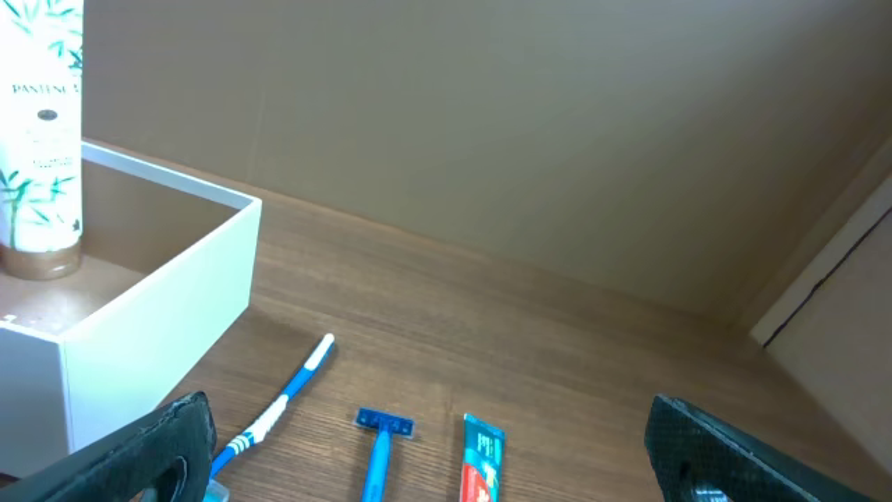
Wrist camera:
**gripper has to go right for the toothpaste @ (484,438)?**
Yes

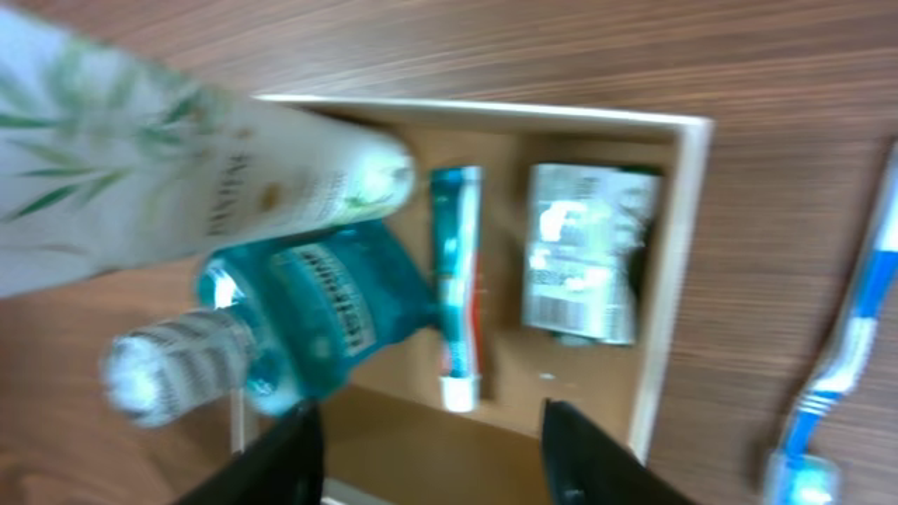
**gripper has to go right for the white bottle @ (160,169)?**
No

